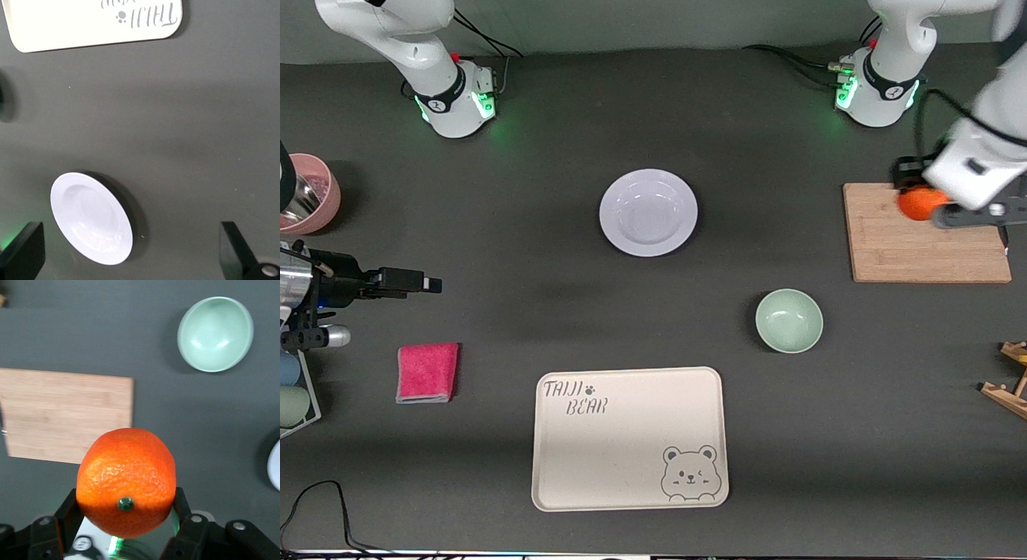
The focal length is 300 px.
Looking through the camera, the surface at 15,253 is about 12 cm away.
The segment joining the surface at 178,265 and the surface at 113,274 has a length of 20 cm.
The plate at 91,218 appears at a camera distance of 67 cm.
